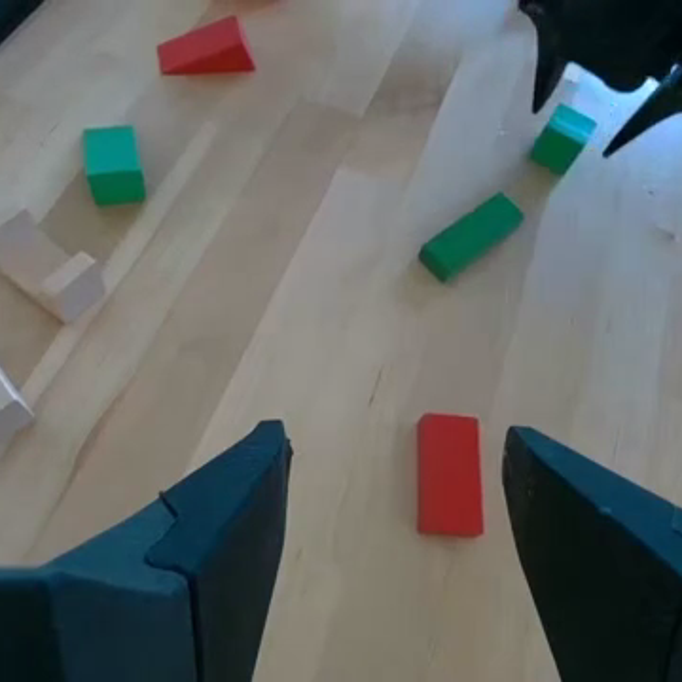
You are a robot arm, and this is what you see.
In this picture, the red block at column 448, row 434 is positioned, with respect to the small green cube at column 561, row 141, to the left.
Sliding the long green block at column 491, row 224 over to the red block at column 448, row 434 would move it in the image in this vertical direction: down.
The gripper backs away from the long green block at column 491, row 224 by moving to the left.
